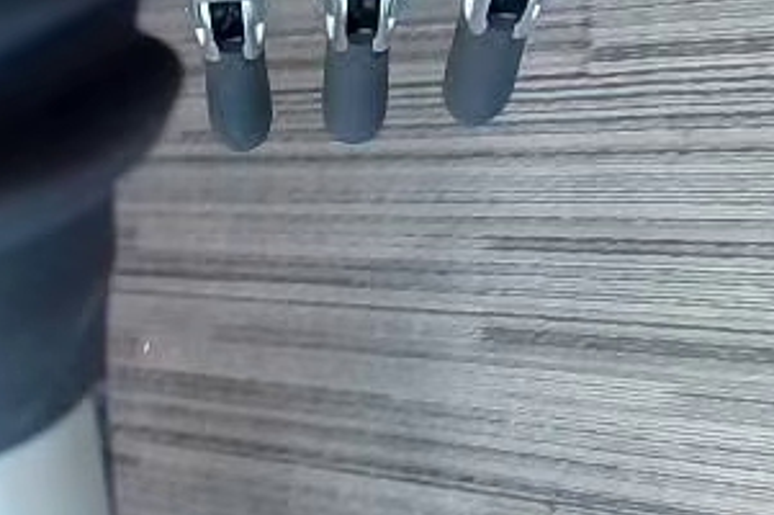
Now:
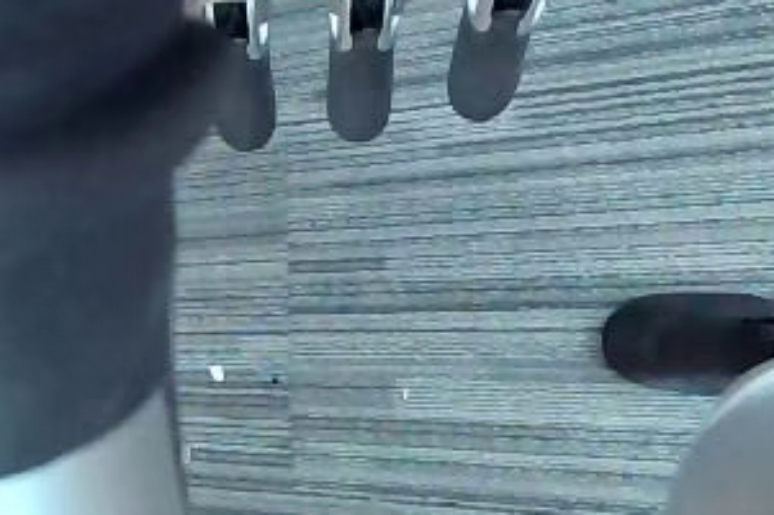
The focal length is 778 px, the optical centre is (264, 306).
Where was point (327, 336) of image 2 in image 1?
hidden
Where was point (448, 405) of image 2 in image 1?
[177, 359]
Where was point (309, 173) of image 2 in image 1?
hidden
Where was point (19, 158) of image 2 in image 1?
on the gripper
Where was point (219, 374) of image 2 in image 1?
hidden
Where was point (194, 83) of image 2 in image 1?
on the gripper
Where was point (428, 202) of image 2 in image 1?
[169, 182]
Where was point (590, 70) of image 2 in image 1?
[293, 77]
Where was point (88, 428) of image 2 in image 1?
on the gripper
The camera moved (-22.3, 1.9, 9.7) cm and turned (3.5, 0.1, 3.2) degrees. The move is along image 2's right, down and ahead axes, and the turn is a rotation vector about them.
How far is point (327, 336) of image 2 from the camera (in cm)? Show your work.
Same point in image 1: hidden, so can't triangulate
Depth by eye ~ 65.9 cm
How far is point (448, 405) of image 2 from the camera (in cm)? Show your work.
Same point in image 1: (177, 359)
Lens distortion: small
Corrected for the turn = (177, 359) rotated by (-3.5, -0.1, -3.2) degrees = (180, 412)
Parallax in x = 180 - 448 = -268 px
Pixels from centre = 180 - 264 = -84 px
Depth = (focal length * move right - pixels from centre * move ahead) / parallax = (778 * (-22.3) - (-84) * 9.7) / (-268) = (-17349.4 - (-814.8)) / (-268) = -16534.6 / (-268) = 61.7 cm
